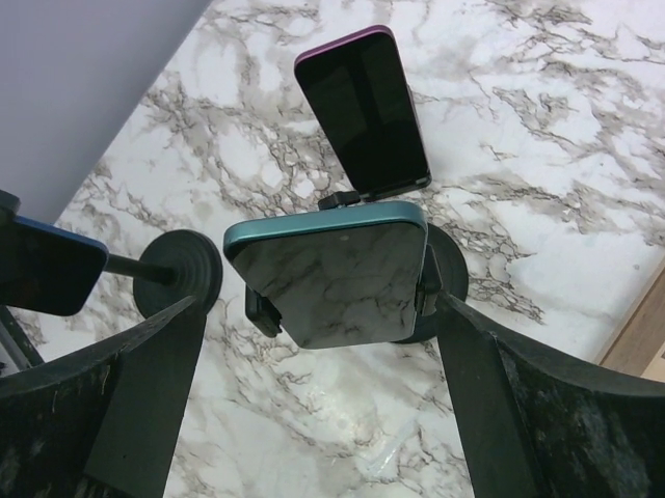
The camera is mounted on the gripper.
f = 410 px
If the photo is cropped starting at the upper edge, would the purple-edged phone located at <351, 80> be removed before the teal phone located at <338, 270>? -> yes
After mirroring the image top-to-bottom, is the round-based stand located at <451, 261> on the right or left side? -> right
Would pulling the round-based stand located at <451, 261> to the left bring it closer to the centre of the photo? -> yes
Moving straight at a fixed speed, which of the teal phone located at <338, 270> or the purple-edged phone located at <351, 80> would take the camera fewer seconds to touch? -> the teal phone
